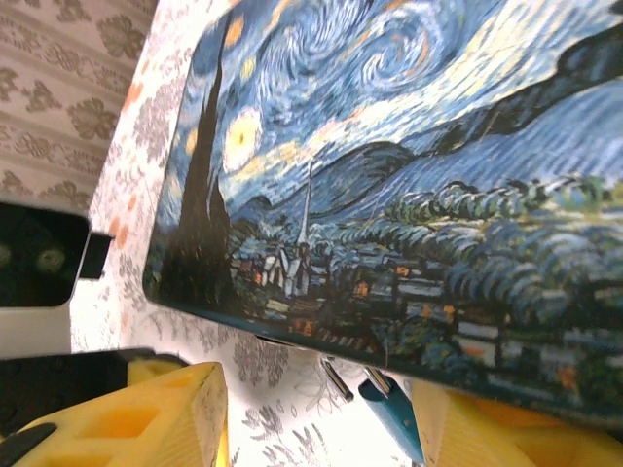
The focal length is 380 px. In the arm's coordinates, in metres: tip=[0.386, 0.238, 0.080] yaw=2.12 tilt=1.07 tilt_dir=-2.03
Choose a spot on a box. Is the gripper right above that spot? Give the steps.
Box: pixel (389, 175)
Spot straight below the gripper: (319, 377)
Error right in the image ≈ 0.032 m
Error up in the image ≈ 0.038 m
Image right, in the arm's axes = (cos(yaw), sin(yaw)) = (cos(2.12), sin(2.12)) = (-0.522, 0.853)
Image up, in the arm's axes = (-sin(yaw), cos(yaw)) = (-0.853, -0.522)
Move = error right · image right + error up · image up = 0.032 · (-0.522, 0.853) + 0.038 · (-0.853, -0.522) = (-0.049, 0.007) m
Target = tip + move = (0.386, 0.238) + (-0.049, 0.007) = (0.337, 0.245) m
Length of the move = √((-0.049)² + 0.007²) = 0.049 m
Lined up (within 0.02 m)? 0.049 ≥ 0.02, so no
